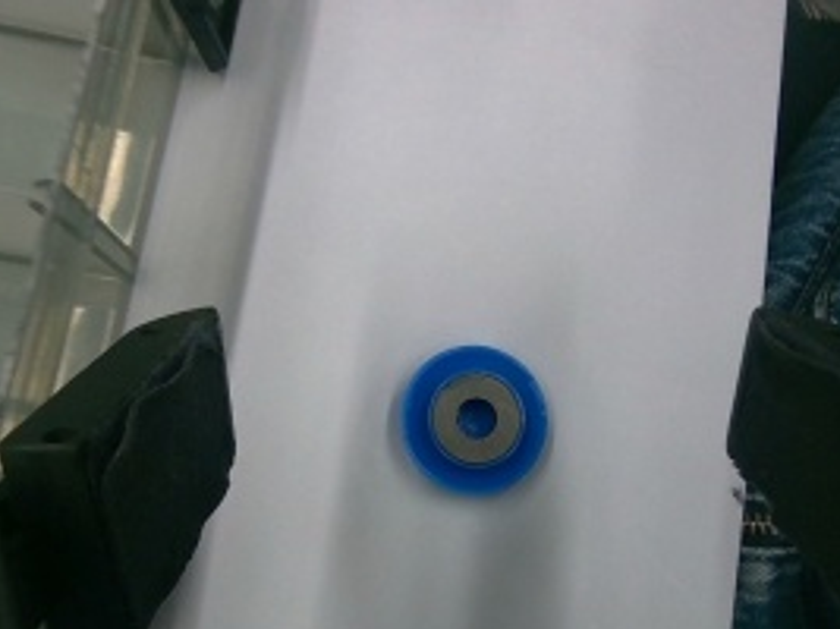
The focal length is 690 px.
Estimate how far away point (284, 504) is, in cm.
13.7
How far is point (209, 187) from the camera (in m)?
0.14
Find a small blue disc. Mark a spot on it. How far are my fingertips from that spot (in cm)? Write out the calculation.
Where the fingertips would meet: pixel (467, 348), depth ≈ 10.8 cm
Small blue disc: pixel (476, 410), depth ≈ 13.8 cm
Ahead = object depth − fingertip depth = 13.8 − 10.8 = 3.0 cm
Right of the fingertips ≈ 0.3 cm
Down from the fingertips ≈ 1.1 cm
Distance = √(ahead² + right² + down²) = √(3.0² + 0.3² + 1.1²) = 3.2 cm
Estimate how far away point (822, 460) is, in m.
0.08
